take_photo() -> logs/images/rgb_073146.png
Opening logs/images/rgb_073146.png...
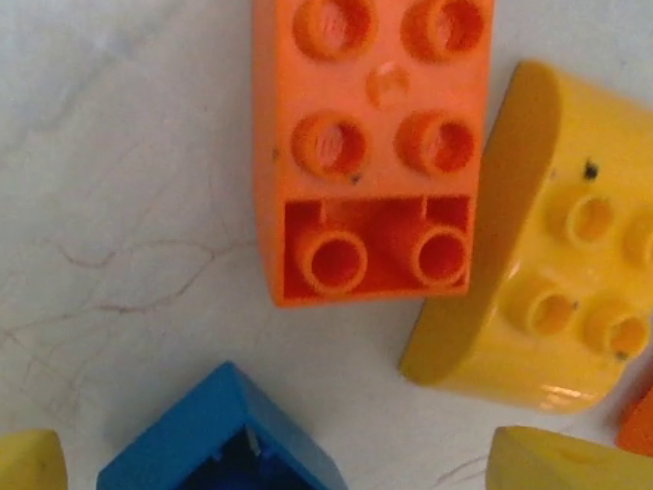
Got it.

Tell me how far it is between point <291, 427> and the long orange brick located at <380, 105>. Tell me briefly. Around 2.3 in, point to point.
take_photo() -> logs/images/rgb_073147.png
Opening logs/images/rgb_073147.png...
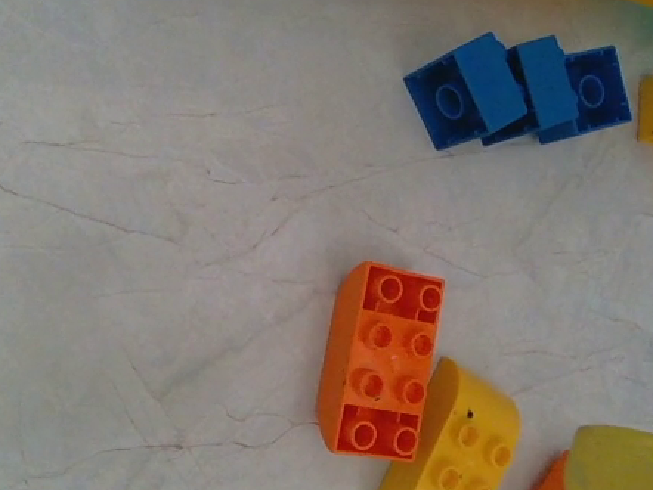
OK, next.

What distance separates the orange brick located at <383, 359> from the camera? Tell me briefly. Roughly 7.7 in.
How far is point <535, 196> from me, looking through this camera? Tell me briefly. Point <535, 196> sits about 9.9 in away.
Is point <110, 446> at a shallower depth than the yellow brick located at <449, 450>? yes
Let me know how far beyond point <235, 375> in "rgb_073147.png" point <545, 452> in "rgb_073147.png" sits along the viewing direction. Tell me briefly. by 2.1 in
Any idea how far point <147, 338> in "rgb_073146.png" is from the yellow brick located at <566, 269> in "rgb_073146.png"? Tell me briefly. I get 2.8 in.
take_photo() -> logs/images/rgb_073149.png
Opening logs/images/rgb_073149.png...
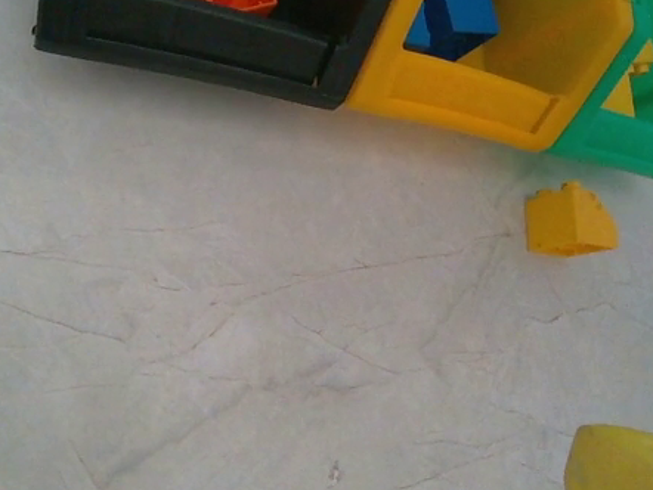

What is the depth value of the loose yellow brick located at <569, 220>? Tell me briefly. 12.0 in or so.
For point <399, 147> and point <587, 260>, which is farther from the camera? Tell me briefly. The farther one is point <587, 260>.
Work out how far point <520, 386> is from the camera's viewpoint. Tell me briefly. Roughly 12.1 in from the viewpoint.
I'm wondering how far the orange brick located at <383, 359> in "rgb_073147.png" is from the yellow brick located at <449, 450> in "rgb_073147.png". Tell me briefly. They're about 1.7 in apart.
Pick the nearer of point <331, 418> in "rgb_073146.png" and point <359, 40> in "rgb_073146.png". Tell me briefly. The nearer one is point <359, 40> in "rgb_073146.png".
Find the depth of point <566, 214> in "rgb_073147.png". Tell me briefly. Point <566, 214> in "rgb_073147.png" sits about 10.2 in away.
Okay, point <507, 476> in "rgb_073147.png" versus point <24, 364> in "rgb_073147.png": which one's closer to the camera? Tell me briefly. Point <24, 364> in "rgb_073147.png" is closer.
